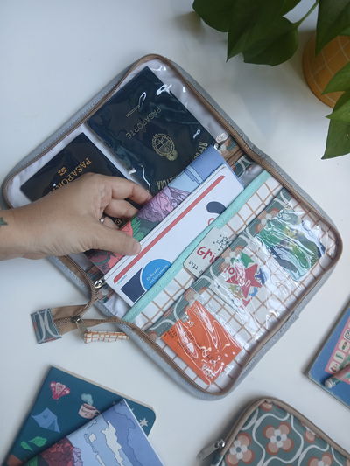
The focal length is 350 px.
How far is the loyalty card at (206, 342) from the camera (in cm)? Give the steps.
Edges: (178, 319), (226, 367)
Actual span ≈ 7.5 cm
Apparent span = √((226 - 178)² + (367 - 319)²) = 68 px
Depth = focal length · actual span / apparent span = 350 · 7.5 / 68 = 38.6 cm
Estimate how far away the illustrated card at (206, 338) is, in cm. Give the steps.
Edges: (178, 320), (226, 367)
Actual span ≈ 7.4 cm
Apparent span = √((226 - 178)² + (367 - 320)²) = 67 px
Depth = focal length · actual span / apparent span = 350 · 7.4 / 67 = 38.7 cm
